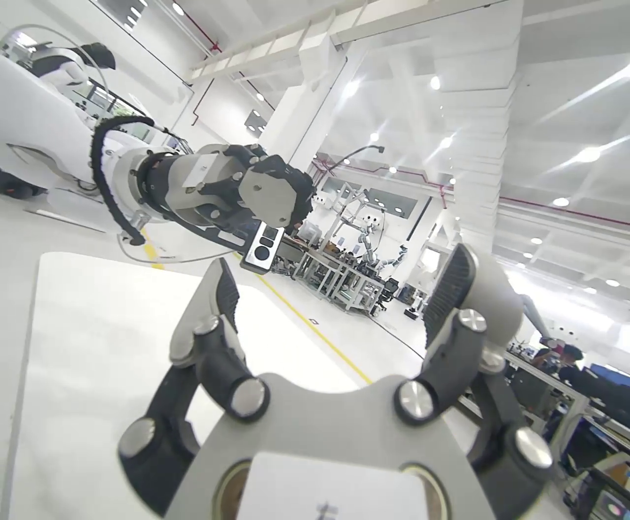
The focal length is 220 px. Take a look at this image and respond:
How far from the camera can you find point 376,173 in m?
7.089

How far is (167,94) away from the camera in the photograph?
6.373m

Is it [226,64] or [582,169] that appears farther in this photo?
[226,64]

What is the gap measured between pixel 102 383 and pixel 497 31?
5.143 m

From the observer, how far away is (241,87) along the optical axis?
670.2 centimetres

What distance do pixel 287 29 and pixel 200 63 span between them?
3.387 m

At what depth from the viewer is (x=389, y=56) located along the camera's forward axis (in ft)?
14.488

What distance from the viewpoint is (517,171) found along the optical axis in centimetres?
499.0

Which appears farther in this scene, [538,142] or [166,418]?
[538,142]

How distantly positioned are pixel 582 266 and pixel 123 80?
1259.0 cm

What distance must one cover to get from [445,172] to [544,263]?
12.169 ft

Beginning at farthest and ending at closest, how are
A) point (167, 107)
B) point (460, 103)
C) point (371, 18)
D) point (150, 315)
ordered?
point (167, 107)
point (460, 103)
point (371, 18)
point (150, 315)

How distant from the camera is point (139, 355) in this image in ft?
1.155

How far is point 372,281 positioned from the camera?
417.7cm

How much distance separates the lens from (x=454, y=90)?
4151 millimetres

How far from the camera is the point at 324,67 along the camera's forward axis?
4.515 m

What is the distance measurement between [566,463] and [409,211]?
576.1cm

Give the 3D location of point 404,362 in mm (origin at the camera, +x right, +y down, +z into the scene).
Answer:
(1057, 1775, 3253)

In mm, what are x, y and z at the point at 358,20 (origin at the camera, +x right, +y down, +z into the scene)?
(441, -4053, 3994)

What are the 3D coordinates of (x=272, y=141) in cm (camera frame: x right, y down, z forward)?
(-129.8, -215.0, 461.9)

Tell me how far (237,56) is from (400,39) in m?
4.472

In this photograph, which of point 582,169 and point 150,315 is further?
point 582,169

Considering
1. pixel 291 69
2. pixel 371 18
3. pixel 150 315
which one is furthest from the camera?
pixel 291 69
